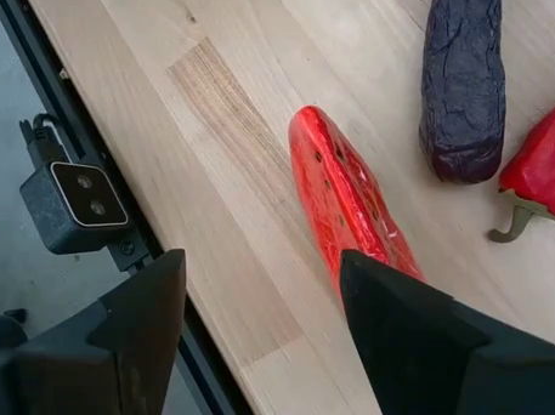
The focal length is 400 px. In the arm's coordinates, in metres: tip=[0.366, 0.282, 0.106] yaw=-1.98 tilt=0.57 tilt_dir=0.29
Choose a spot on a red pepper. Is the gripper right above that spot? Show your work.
Red pepper: pixel (352, 225)
Spot straight below the gripper: (323, 245)
Offset right in the image ≈ 0.017 m
Offset up in the image ≈ 0.011 m
Image right, in the arm's axes = (cos(yaw), sin(yaw)) = (cos(-1.98), sin(-1.98)) = (-0.398, -0.917)
Image up, in the arm's axes = (-sin(yaw), cos(yaw)) = (0.917, -0.398)
Move = offset right × image right + offset up × image up = 0.017 × (-0.398, -0.917) + 0.011 × (0.917, -0.398) = (0.003, -0.020) m
New position = tip + move = (0.366, 0.282) + (0.003, -0.020) = (0.369, 0.262) m
Distance to move = √(0.003² + (-0.020)²) = 0.02022 m
Lined up (within 0.02 m)? 0.02022 ≥ 0.02, so no
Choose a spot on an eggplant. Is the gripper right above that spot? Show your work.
Eggplant: pixel (464, 75)
Spot straight below the gripper: (323, 245)
Offset right in the image ≈ 0.062 m
Offset up in the image ≈ 0.075 m
Image right, in the arm's axes = (cos(yaw), sin(yaw)) = (cos(-1.98), sin(-1.98)) = (-0.398, -0.917)
Image up, in the arm's axes = (-sin(yaw), cos(yaw)) = (0.917, -0.398)
Move = offset right × image right + offset up × image up = 0.062 × (-0.398, -0.917) + 0.075 × (0.917, -0.398) = (0.044, -0.087) m
New position = tip + move = (0.366, 0.282) + (0.044, -0.087) = (0.410, 0.195) m
Distance to move = √(0.044² + (-0.087)²) = 0.097 m
Lined up (within 0.02 m)? 0.097 ≥ 0.02, so no
